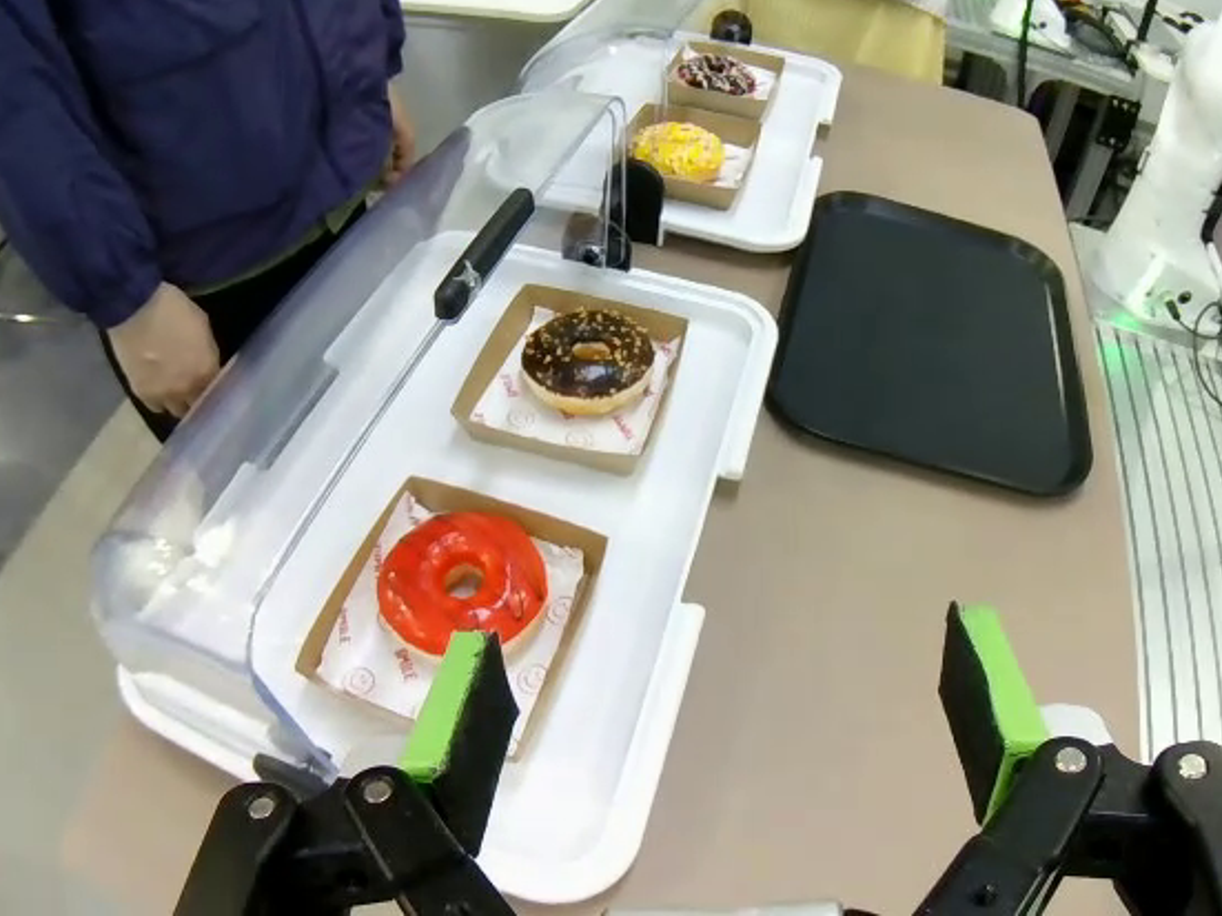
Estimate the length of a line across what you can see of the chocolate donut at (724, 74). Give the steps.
True size ~ 9.0 cm
Edges: (679, 66), (754, 80)
Apparent size = sqrt((754 - 679)**2 + (80 - 66)**2) = 76 px
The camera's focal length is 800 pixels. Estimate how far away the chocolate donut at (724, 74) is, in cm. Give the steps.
Distance = focal length * true size / apparent size = 800 * 9.0 / 76 = 94.7 cm
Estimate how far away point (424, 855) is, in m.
0.081
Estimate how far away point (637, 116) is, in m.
0.816
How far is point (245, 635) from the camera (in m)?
0.247
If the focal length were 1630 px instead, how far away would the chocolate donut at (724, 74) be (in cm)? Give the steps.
Distance = focal length * true size / apparent size = 1630 * 9.0 / 76 = 193.0 cm
